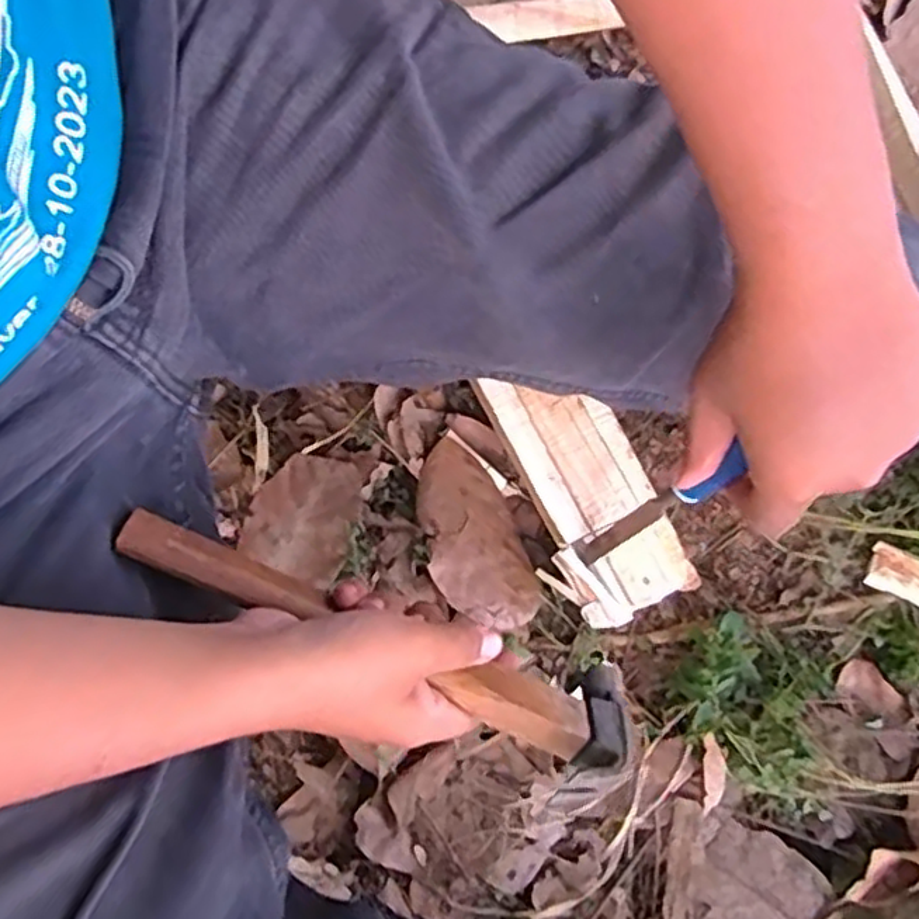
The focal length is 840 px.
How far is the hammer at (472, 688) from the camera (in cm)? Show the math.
Edge pixels: (142, 510), (625, 766)
Real size parallel to the image plane: about 27.3 cm
Apparent size = sqrt((625 - 142)^2 + (766 - 510)^2) = 547 px
Depth = focal length * real size / apparent size = 840 * 27.3 / 547 = 41.9 cm
